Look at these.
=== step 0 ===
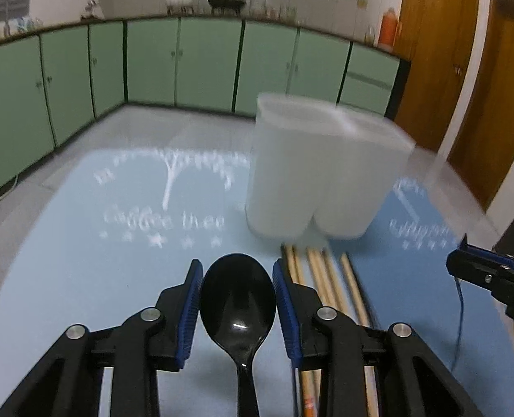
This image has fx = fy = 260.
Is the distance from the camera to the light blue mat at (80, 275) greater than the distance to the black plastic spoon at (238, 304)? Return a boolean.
true
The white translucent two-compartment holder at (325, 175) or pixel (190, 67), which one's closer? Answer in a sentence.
That would be the white translucent two-compartment holder at (325, 175).
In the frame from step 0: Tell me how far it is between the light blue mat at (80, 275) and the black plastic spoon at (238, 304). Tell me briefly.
About 16.4 centimeters apart.
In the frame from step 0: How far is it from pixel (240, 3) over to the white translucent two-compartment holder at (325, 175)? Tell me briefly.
Roughly 195.8 centimeters in a straight line.
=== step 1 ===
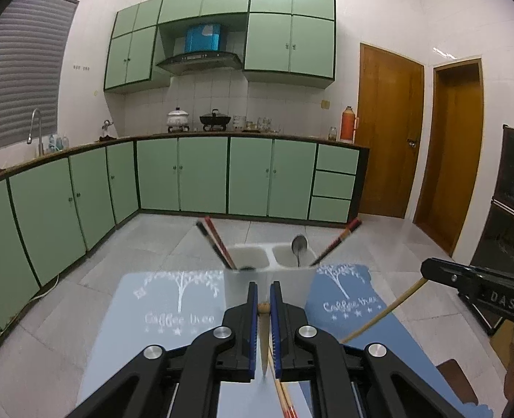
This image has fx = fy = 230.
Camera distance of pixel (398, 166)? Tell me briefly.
227.1 centimeters.
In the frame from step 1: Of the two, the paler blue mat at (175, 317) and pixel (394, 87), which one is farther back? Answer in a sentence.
Pixel (394, 87), it's more distant.
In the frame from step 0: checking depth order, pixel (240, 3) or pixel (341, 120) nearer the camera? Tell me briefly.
Pixel (341, 120).
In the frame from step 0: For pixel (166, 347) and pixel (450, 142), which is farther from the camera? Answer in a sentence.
That would be pixel (450, 142).
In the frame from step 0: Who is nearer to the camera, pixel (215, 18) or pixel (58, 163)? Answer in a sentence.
That would be pixel (58, 163).
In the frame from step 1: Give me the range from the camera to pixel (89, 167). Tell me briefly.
Roughly 129.7 centimeters from the viewpoint.
